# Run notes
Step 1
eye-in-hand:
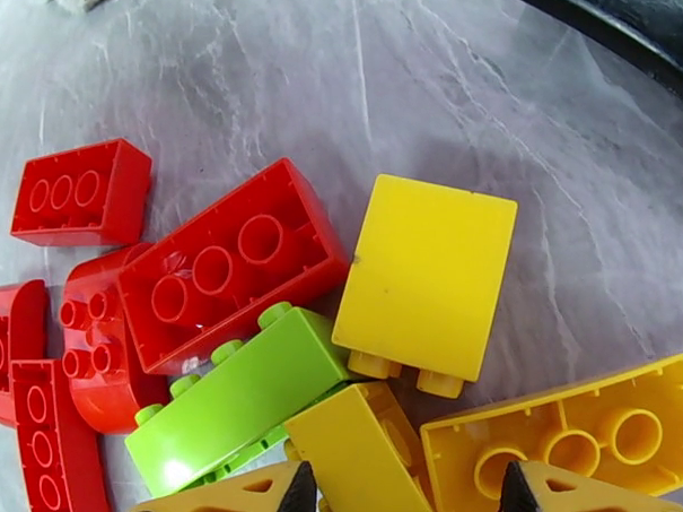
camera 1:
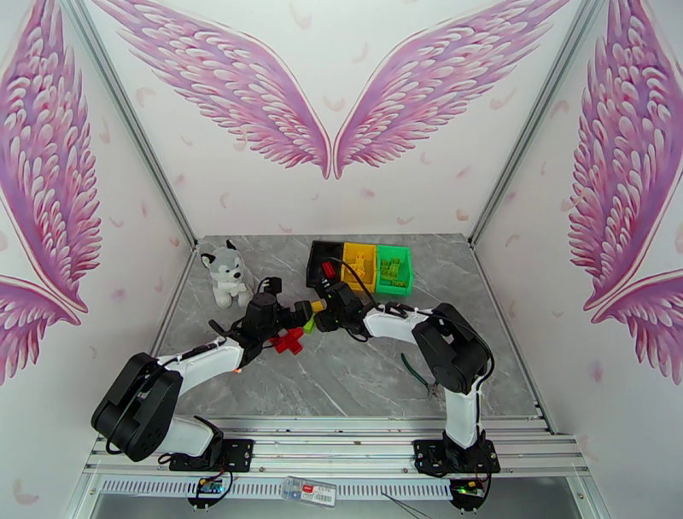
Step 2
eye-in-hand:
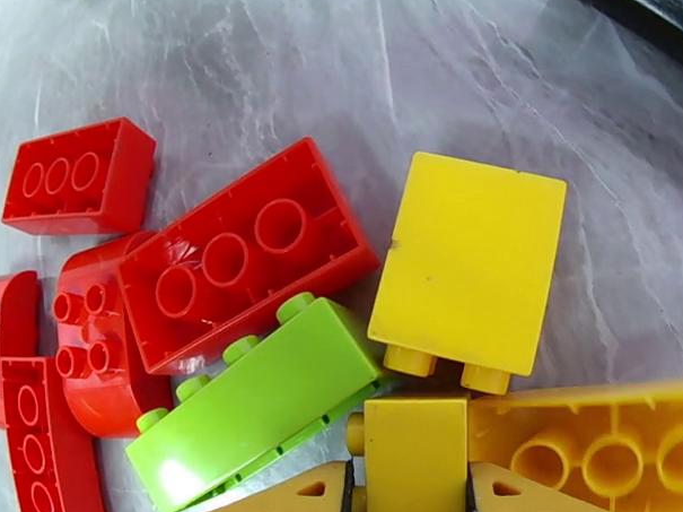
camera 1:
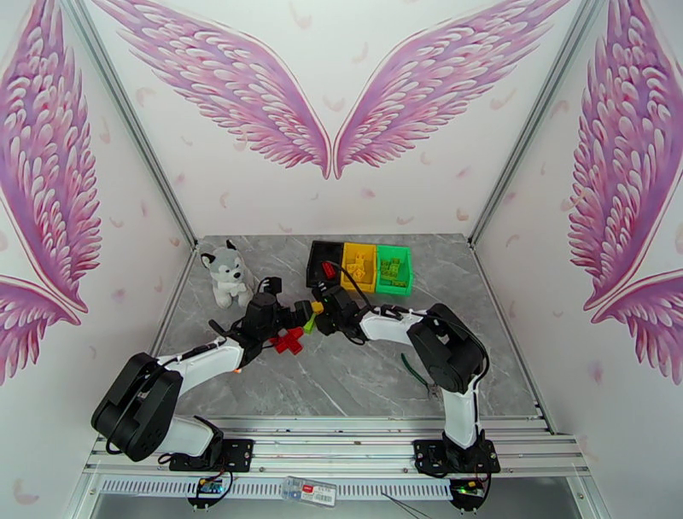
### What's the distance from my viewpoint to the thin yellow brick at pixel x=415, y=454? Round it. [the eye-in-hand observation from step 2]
I'd estimate 0.08 m.

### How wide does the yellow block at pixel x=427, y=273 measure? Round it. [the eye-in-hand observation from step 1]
It measures about 0.03 m.

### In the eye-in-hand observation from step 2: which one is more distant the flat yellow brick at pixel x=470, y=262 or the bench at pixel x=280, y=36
The bench is farther.

